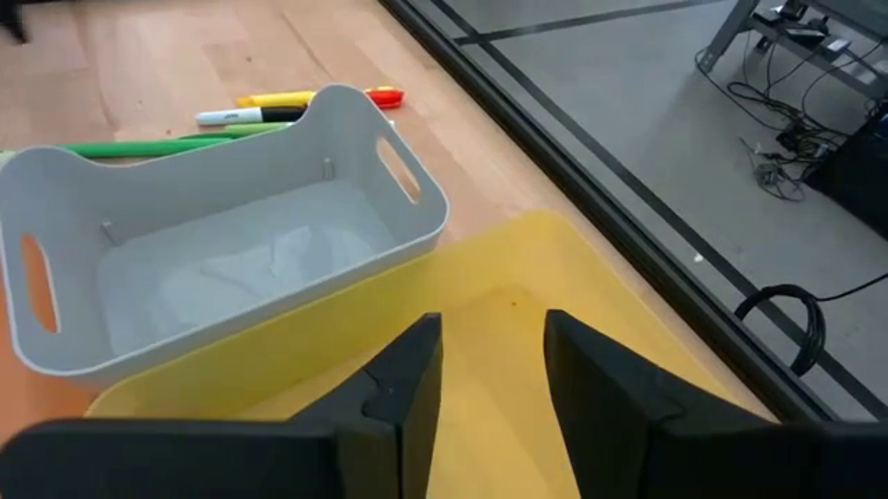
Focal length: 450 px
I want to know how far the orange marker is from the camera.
~40.8 cm.
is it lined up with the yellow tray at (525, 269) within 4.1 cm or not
Nope.
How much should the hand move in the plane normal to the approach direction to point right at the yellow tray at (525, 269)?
Right by 4.2 cm, down by 6.1 cm.
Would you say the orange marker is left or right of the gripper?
Left.
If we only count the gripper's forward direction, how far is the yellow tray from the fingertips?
~18.4 cm.
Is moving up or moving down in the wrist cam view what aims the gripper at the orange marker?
Up.
